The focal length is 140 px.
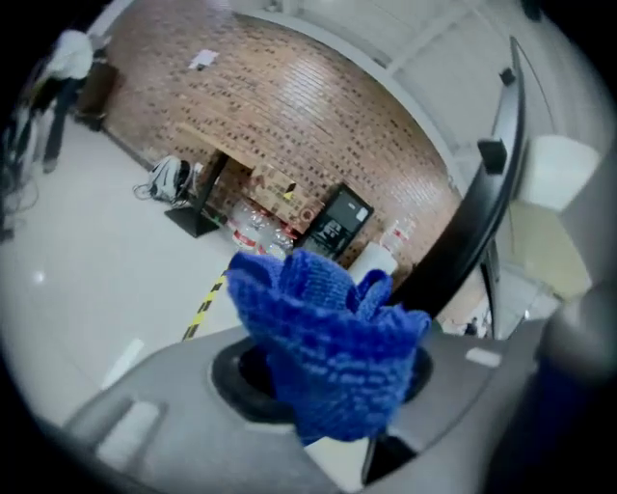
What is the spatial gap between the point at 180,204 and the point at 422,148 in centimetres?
282.7

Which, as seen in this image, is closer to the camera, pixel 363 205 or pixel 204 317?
pixel 204 317

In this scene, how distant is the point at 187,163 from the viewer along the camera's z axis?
108.5cm

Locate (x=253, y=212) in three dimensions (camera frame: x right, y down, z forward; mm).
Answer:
(-472, -260, 1064)

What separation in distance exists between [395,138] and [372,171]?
51.9cm

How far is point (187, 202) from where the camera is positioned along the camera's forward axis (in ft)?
4.151

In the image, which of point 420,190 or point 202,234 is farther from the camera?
point 420,190

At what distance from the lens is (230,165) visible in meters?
1.240

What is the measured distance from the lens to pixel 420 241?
5.935 feet

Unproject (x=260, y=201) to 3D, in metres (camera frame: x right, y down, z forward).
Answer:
(-0.404, -0.343, 1.043)

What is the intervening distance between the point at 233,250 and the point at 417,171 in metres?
2.212

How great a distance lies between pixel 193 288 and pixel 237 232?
0.535 metres

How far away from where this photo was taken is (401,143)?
4.367ft

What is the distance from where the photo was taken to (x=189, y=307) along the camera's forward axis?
1.816 ft

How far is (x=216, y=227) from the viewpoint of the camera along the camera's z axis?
50.61 inches

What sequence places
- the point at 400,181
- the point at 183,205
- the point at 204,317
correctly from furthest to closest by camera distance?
the point at 400,181 → the point at 183,205 → the point at 204,317

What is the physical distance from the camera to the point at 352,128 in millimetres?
1244

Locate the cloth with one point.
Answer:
(324, 343)
